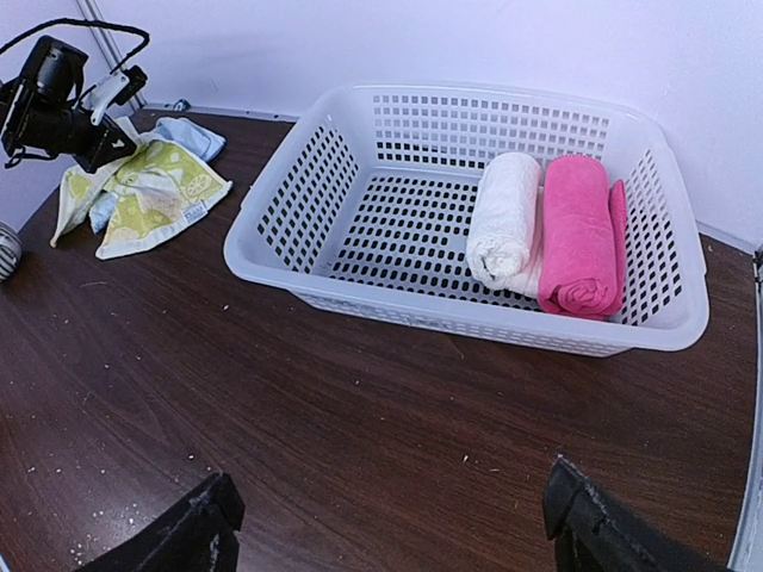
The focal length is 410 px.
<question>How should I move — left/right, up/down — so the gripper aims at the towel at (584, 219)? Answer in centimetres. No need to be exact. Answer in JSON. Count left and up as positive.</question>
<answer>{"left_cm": -16, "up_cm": 1}</answer>
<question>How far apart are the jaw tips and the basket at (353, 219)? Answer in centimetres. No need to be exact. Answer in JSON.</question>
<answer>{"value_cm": 35}</answer>
